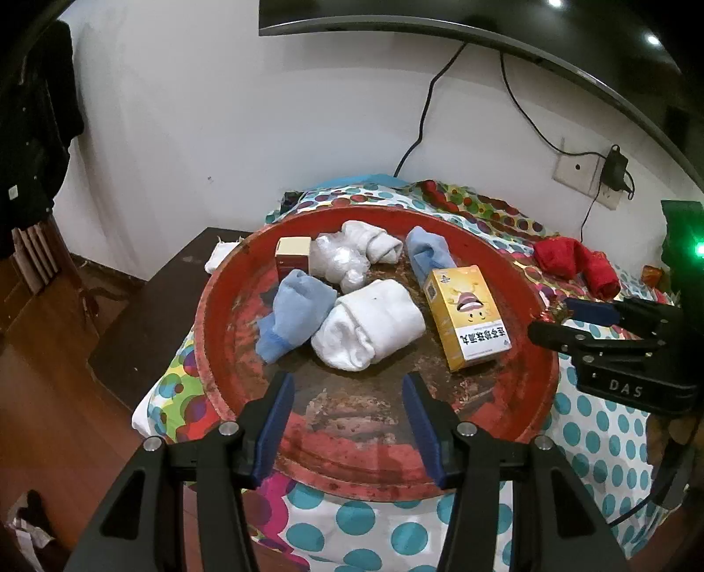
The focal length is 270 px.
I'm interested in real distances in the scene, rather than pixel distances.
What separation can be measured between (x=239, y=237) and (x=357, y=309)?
52.7cm

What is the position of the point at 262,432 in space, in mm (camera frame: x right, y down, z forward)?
(-27, 41, 76)

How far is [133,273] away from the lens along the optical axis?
3.397ft

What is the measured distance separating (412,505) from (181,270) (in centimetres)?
60.5

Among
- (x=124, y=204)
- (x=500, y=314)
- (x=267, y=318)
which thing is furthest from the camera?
(x=124, y=204)

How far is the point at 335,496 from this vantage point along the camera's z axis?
0.141 meters

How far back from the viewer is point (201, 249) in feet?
1.901

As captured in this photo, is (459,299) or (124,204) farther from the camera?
(124,204)

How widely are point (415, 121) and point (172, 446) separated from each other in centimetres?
49.6

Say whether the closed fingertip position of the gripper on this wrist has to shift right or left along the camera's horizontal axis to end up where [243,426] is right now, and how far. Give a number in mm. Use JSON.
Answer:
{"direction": "left", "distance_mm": 33}

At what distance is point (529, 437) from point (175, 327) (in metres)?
0.513

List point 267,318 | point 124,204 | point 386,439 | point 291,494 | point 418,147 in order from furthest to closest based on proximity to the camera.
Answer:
point 124,204
point 418,147
point 267,318
point 386,439
point 291,494

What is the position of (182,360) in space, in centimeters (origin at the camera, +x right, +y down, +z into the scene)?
(-14.7, 5.1, 20.6)

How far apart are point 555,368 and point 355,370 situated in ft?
0.540

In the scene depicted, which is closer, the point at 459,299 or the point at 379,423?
the point at 379,423

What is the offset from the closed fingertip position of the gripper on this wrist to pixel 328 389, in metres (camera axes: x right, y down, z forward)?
(-0.014, 0.030, 0.067)

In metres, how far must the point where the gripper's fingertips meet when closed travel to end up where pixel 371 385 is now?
0.079

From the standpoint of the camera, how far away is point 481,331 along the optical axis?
0.198m

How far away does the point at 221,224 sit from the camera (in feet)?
2.137

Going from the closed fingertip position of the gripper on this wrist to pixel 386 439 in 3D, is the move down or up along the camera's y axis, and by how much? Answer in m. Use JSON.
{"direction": "down", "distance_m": 0.060}

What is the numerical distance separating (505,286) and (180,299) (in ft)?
1.790

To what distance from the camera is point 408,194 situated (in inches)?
16.26

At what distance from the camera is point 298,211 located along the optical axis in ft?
1.227

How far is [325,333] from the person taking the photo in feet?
0.647

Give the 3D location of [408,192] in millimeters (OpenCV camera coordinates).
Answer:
(104, -189, 424)

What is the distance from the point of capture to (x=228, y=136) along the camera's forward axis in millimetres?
470

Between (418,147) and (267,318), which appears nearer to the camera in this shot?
(267,318)
